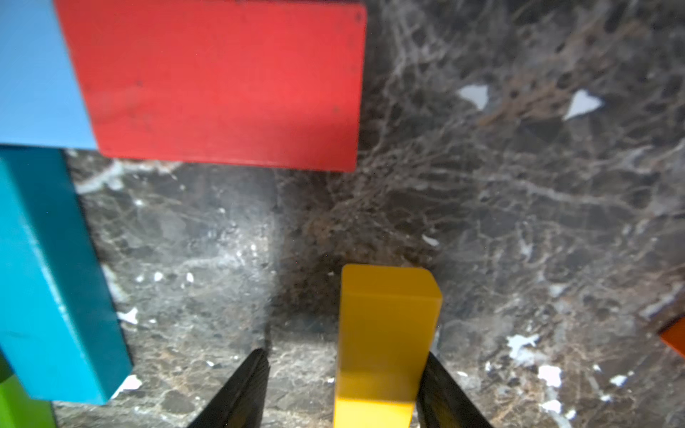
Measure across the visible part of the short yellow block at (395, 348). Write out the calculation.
True size ≈ 2.8 cm
Opposite edges: (338, 345), (429, 351)
Size in the image = √((429 − 338)² + (351 − 345)²) = 91 px
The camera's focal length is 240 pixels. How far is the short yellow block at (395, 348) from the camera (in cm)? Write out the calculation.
Depth = focal length × true size / size in the image = 240 × 2.8 / 91 = 7.4 cm
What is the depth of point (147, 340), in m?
0.099
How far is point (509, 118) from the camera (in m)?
0.064
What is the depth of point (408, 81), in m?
0.061
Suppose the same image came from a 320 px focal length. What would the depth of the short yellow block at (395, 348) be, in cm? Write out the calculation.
Depth = focal length × true size / size in the image = 320 × 2.8 / 91 = 9.8 cm
